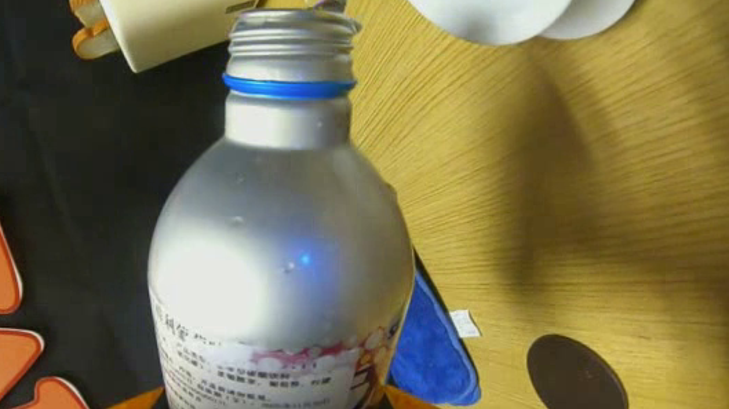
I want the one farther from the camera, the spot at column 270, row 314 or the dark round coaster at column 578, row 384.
The dark round coaster at column 578, row 384.
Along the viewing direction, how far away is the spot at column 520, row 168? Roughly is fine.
~0.22 m.
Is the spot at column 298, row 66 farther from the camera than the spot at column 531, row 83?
No.
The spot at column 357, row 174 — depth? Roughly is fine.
~0.09 m.
